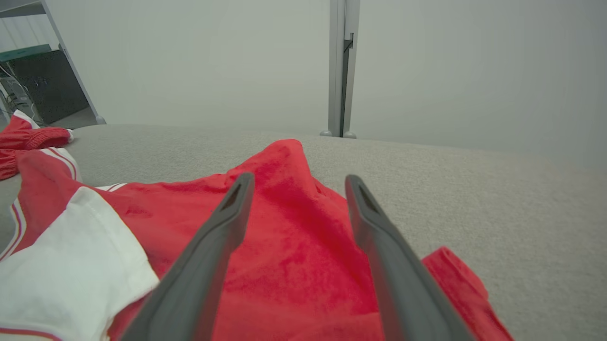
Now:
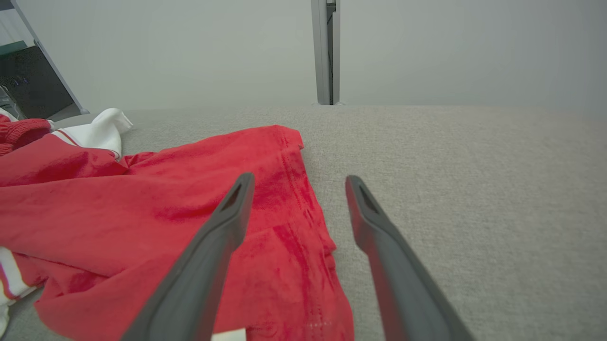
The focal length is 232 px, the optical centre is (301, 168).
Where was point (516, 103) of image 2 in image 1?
[523, 146]
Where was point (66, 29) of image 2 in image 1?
[93, 40]
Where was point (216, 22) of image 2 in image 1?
[238, 48]
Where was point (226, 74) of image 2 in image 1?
[242, 96]
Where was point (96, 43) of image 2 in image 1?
[121, 57]
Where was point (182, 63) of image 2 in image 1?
[201, 83]
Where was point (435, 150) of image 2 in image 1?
[446, 197]
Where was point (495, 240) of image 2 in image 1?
[504, 299]
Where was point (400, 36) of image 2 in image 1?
[413, 75]
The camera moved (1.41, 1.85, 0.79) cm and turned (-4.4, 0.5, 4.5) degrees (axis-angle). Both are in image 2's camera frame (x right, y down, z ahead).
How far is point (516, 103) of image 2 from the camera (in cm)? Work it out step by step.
In image 1: (523, 146)
Lens distortion: too large to triangulate
Depth ~ 54.8 cm
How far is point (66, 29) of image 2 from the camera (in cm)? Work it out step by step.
In image 1: (93, 40)
Lens distortion: too large to triangulate
Depth ~ 69.6 cm
